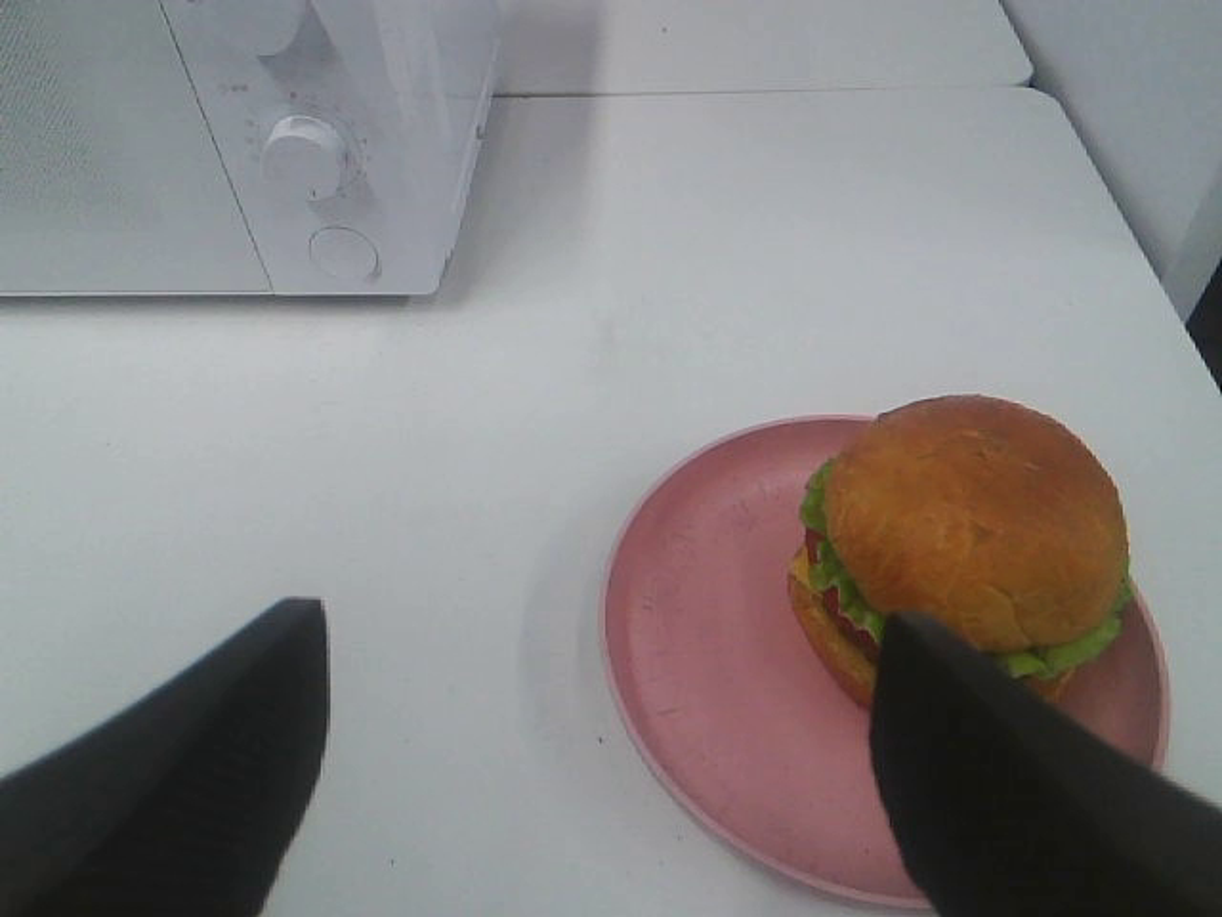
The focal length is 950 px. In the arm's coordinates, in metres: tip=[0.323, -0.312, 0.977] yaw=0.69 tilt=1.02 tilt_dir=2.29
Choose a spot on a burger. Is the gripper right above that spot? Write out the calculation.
Burger: at (972, 526)
Where the gripper would land: below the picture
Error right in the picture ≈ 0.107 m
Error up in the picture ≈ 0.118 m
Picture right, in the arm's axes = (cos(yaw), sin(yaw)) = (cos(0.69), sin(0.69)) = (0.771, 0.637)
Picture up, in the arm's axes = (-sin(yaw), cos(yaw)) = (-0.637, 0.771)
Move = error right × picture right + error up × picture up = 0.107 × (0.771, 0.637) + 0.118 × (-0.637, 0.771) = (0.007, 0.159) m
Target = tip + move = (0.323, -0.312) + (0.007, 0.159) = (0.330, -0.153) m
Length of the move = √(0.007² + 0.159²) = 0.159 m
Lined up (within 0.02 m)? 0.159 ≥ 0.02, so no
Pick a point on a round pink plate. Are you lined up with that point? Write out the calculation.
Round pink plate: at (716, 652)
Where the gripper would land: below the picture
Error right in the picture ≈ 0.034 m
Error up in the picture ≈ 0.123 m
Picture right, in the arm's axes = (cos(yaw), sin(yaw)) = (cos(0.69), sin(0.69)) = (0.771, 0.637)
Picture up, in the arm's axes = (-sin(yaw), cos(yaw)) = (-0.637, 0.771)
Move = error right × picture right + error up × picture up = 0.034 × (0.771, 0.637) + 0.123 × (-0.637, 0.771) = (-0.052, 0.116) m
Target = tip + move = (0.323, -0.312) + (-0.052, 0.116) = (0.271, -0.196) m
Length of the move = √((-0.052)² + 0.116²) = 0.127 m
Lined up (within 0.02 m)? 0.127 ≥ 0.02, so no
